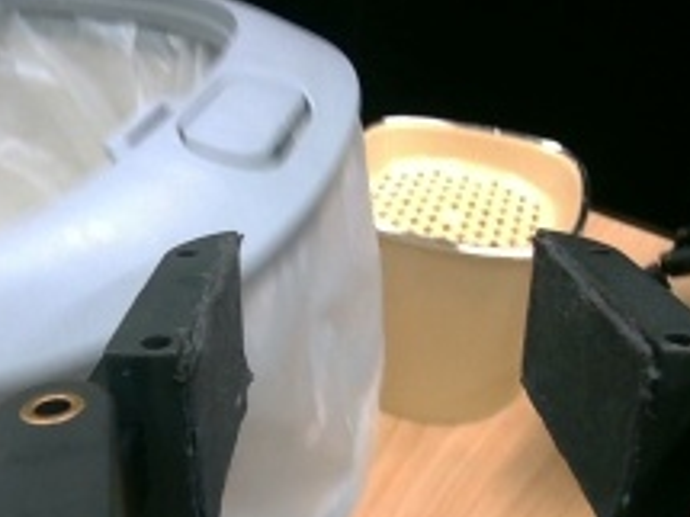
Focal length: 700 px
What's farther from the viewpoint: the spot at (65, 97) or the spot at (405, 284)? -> That would be the spot at (405, 284).
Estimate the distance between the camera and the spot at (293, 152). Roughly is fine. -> 6 inches or so.
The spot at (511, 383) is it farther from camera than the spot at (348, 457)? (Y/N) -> Y
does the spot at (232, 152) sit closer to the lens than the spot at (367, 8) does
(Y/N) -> Y
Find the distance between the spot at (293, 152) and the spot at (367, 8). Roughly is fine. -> Best guess: 50 inches.
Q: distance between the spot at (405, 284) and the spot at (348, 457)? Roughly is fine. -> Estimated: 7 inches.
